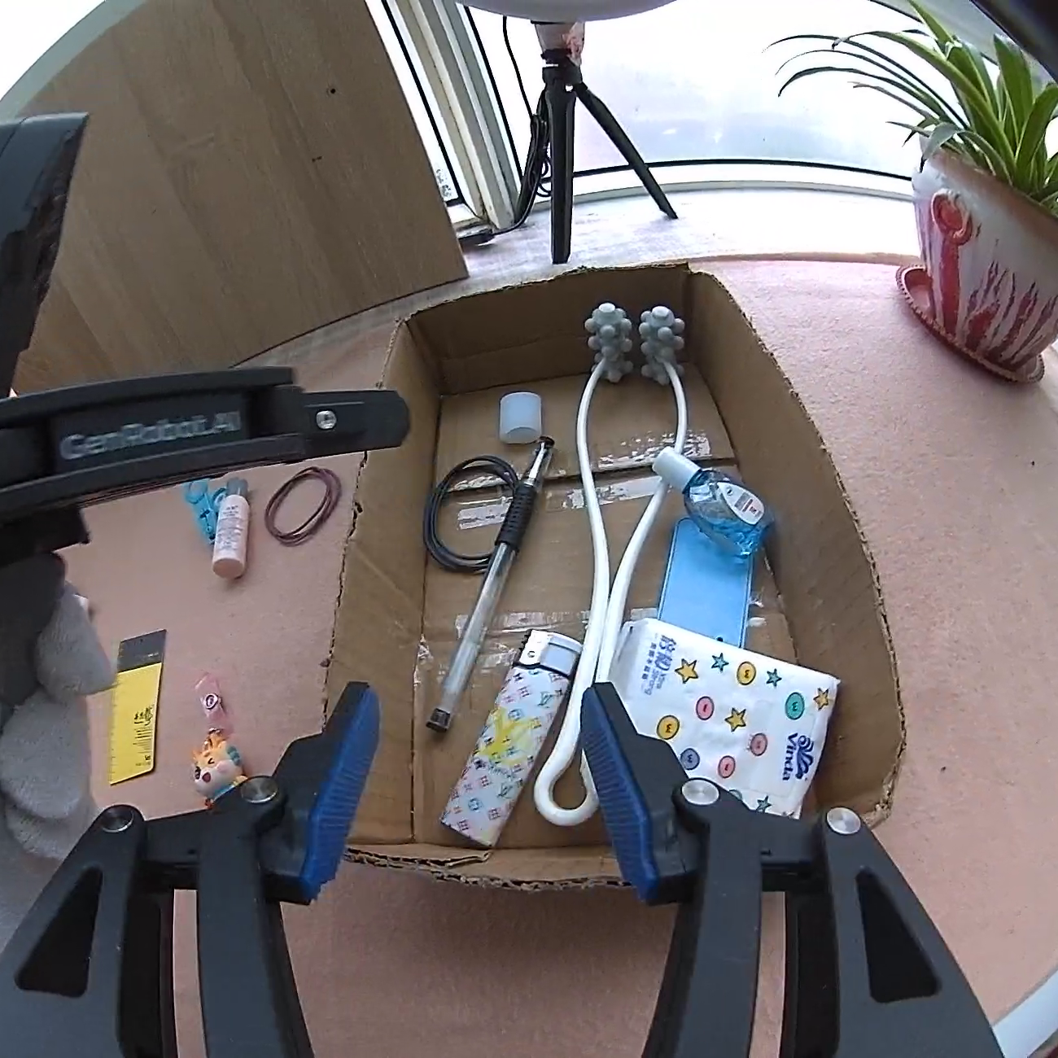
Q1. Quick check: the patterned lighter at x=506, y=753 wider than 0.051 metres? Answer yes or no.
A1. no

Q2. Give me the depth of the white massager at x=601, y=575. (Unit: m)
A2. I'd say 0.191 metres.

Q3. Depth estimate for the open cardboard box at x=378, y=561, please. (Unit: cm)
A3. Roughly 19.2 centimetres from the viewpoint.

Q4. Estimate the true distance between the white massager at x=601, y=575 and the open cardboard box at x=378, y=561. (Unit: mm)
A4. ~86 millimetres

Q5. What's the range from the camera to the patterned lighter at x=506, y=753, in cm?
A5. The camera is 16.7 centimetres from the patterned lighter at x=506, y=753.

